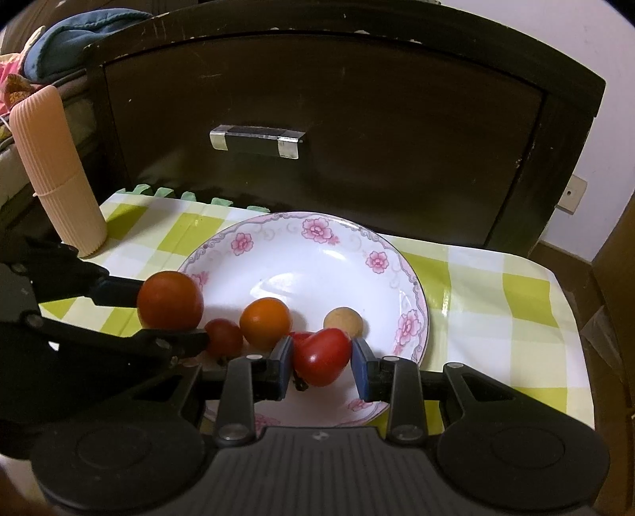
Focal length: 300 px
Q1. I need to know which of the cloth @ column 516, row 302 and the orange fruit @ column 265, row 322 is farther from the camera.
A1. cloth

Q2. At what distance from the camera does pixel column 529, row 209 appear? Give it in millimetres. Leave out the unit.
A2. 205

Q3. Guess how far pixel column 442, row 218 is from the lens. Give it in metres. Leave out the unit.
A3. 0.248

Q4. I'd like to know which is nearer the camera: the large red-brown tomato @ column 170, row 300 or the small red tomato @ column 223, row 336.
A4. large red-brown tomato

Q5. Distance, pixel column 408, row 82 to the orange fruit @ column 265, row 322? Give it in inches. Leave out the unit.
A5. 7.7

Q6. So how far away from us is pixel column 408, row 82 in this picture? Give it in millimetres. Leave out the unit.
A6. 175

